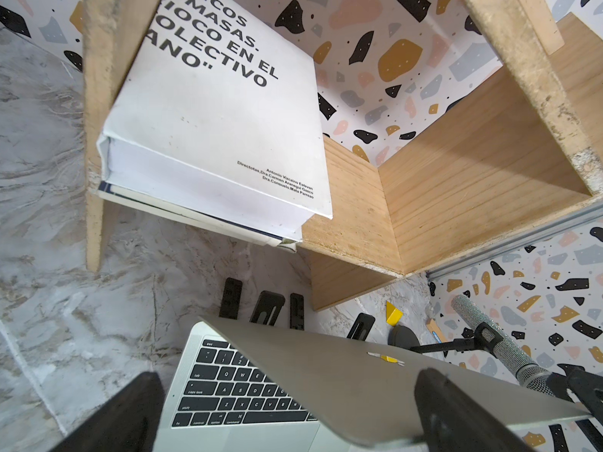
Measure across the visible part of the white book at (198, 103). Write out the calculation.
Real size ≈ 15.6 cm
Opposite edges: (124, 83), (322, 136)
Size in pixels = √((322 - 124)² + (136 - 83)²) = 205 px
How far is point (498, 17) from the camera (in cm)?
11.8
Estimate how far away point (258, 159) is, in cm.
18.5
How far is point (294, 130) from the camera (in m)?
0.223
